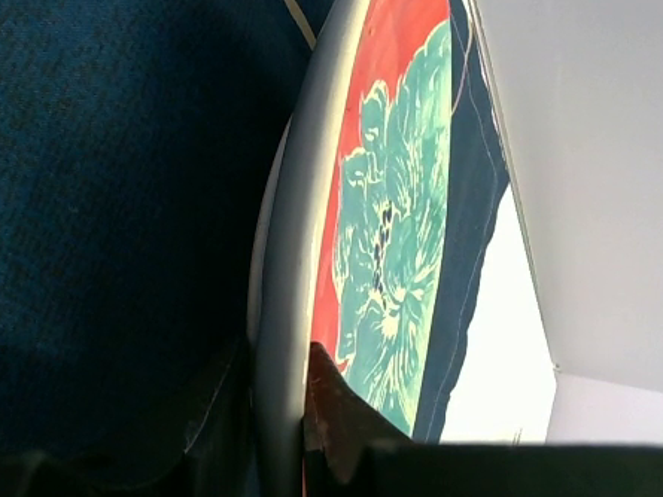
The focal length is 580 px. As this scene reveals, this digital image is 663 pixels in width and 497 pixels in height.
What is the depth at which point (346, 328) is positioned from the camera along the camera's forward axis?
215 millimetres

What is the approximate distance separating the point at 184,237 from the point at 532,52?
0.346 metres

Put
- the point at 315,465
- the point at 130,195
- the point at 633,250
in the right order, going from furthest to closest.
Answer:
the point at 633,250, the point at 130,195, the point at 315,465

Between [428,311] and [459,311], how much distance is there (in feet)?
0.360

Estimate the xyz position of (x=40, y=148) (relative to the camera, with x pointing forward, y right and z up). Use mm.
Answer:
(113, -58, 20)

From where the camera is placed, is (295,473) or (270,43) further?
(270,43)

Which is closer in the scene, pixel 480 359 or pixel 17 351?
pixel 17 351

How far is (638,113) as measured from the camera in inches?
17.10

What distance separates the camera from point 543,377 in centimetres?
83.6

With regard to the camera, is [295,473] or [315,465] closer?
[315,465]

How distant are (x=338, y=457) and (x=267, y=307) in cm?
4.1

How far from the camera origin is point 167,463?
0.069 metres

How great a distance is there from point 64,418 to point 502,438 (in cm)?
57.1

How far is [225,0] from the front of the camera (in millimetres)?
156

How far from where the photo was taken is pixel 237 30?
6.37 inches

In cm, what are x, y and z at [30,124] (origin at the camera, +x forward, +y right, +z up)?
(11.0, -5.8, 2.4)

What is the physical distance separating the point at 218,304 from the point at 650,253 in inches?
21.80

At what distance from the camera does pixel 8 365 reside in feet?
0.359

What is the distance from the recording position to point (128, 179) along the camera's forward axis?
0.434 feet

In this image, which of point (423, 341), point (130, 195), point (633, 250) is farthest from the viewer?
point (633, 250)

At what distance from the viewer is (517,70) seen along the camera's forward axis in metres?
0.437

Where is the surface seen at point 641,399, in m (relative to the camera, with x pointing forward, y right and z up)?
(0.951, 0.500, -0.245)

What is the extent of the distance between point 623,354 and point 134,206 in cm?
87.0
